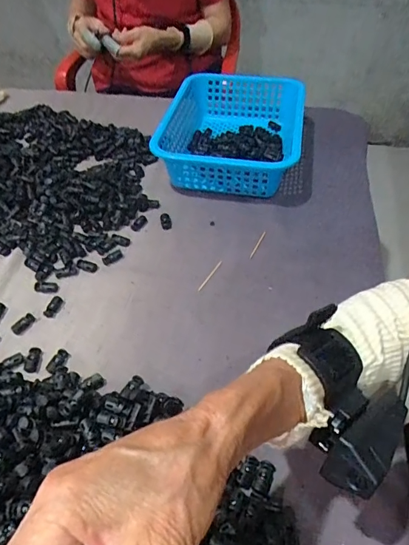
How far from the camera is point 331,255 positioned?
613mm

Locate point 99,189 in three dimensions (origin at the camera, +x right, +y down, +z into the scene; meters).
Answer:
(-0.157, -0.125, 0.635)

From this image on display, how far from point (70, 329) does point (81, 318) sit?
0.75 inches

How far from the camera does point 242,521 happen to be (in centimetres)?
33.7

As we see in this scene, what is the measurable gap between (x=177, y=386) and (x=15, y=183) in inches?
16.41

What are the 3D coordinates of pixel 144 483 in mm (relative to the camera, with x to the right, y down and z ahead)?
(-24, 85, 172)

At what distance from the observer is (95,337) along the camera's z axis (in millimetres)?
486

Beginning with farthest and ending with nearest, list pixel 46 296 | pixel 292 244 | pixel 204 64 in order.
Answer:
pixel 204 64
pixel 292 244
pixel 46 296

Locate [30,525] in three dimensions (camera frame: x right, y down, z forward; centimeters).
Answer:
(-6.6, 9.6, 16.2)

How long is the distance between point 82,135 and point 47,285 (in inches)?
13.15

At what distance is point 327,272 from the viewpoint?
0.587 metres

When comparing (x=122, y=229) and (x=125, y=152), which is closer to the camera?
(x=122, y=229)

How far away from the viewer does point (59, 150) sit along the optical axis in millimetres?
728

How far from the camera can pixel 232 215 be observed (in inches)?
24.90

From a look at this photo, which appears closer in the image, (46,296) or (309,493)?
(309,493)

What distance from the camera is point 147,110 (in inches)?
36.97

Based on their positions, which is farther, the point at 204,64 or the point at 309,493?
the point at 204,64

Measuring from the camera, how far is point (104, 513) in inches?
6.45

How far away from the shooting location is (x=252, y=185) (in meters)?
0.642

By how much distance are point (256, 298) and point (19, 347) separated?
0.282m

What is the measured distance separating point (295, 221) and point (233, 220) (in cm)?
9.2

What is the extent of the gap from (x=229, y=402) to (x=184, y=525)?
0.061 m

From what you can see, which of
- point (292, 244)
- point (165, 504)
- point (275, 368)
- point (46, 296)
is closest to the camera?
point (165, 504)
